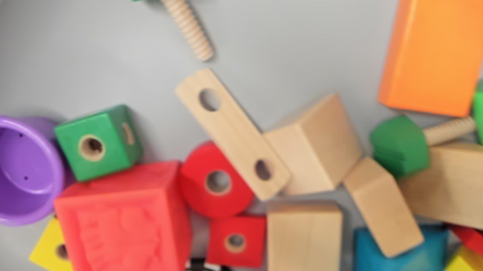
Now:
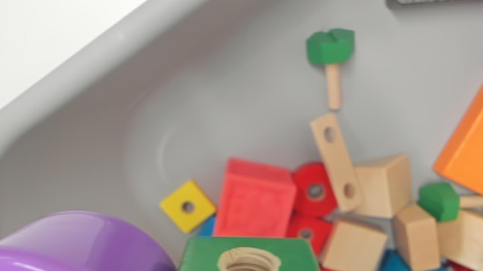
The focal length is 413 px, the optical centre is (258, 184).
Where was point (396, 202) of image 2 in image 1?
[335, 164]
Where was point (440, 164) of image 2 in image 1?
[383, 92]
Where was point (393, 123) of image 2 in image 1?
[299, 55]
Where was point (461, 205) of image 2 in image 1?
[430, 141]
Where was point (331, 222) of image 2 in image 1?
[264, 215]
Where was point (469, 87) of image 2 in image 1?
out of view
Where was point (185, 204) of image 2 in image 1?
[61, 247]
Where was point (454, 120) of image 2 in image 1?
[386, 21]
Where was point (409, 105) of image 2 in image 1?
[313, 21]
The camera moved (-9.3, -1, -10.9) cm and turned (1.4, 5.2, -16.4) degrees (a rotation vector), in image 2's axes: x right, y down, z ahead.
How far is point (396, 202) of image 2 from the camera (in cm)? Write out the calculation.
Same point in image 1: (335, 164)
Lens distortion: small
Corrected for the turn = (335, 164) rotated by (-1.4, -5.2, 16.4) degrees = (298, 191)
Shift in x = 298 - 396 = -98 px
Pixels from centre = 298 - 258 = 40 px
Depth = (focal length * move right - pixels from centre * move ahead) / shift = (413 * (-9.3) - 40 * (-10.9)) / (-98) = (-3840.9 - (-436)) / (-98) = -3404.9 / (-98) = 34.7 cm
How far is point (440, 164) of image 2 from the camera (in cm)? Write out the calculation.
Same point in image 1: (383, 92)
Lens distortion: small
Corrected for the turn = (383, 92) rotated by (-1.4, -5.2, 16.4) degrees = (362, 137)
Shift in x = 362 - 440 = -78 px
Pixels from centre = 362 - 258 = 104 px
Depth = (focal length * move right - pixels from centre * move ahead) / shift = (413 * (-9.3) - 104 * (-10.9)) / (-78) = (-3840.9 - (-1133.6)) / (-78) = -2707.3 / (-78) = 34.7 cm
